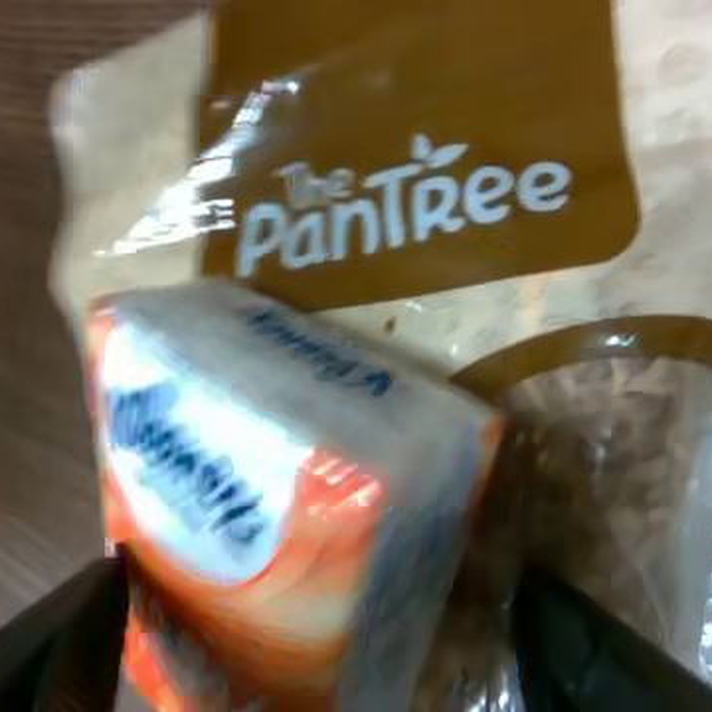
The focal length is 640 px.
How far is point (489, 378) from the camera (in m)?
0.088
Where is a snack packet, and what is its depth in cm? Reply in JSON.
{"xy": [297, 457], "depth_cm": 6.8}
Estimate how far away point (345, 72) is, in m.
0.110
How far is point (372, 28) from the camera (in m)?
0.106
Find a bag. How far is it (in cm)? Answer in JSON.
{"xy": [606, 198], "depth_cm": 8.7}
